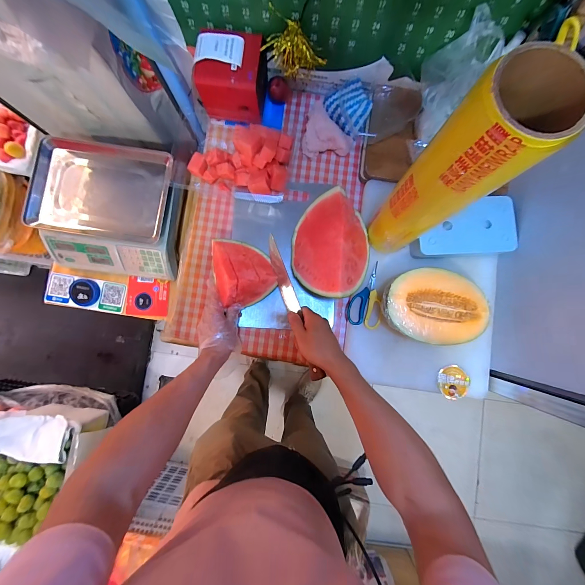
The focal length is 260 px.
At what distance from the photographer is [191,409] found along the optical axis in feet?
1.352

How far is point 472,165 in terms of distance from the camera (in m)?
0.259

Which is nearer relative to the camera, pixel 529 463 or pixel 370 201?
pixel 370 201

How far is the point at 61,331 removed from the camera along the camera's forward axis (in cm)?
135.4

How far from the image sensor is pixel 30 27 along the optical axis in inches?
14.95

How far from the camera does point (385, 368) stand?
0.544 meters

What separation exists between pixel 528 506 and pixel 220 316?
1983mm

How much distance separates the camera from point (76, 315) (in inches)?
53.16

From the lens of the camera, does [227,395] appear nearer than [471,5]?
No

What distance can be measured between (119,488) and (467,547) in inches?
15.46

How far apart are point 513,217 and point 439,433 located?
1.268 metres

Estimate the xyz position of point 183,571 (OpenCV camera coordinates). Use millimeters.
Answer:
(-98, 253, 236)

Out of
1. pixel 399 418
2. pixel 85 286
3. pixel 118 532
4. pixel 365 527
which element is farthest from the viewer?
pixel 365 527

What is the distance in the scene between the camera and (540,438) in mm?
1398

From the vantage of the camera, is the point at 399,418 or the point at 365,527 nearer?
the point at 399,418

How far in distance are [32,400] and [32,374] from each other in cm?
53.2

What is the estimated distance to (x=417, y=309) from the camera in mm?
486

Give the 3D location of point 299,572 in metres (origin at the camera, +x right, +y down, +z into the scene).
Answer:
(0.007, 0.278, 0.258)

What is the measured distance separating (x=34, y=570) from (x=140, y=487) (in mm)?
105

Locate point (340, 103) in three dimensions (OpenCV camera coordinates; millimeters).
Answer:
(108, -427, 586)

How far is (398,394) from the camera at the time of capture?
4.567 feet

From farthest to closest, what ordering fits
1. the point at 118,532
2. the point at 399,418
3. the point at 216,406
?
the point at 216,406, the point at 399,418, the point at 118,532

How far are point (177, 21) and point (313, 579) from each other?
894 millimetres
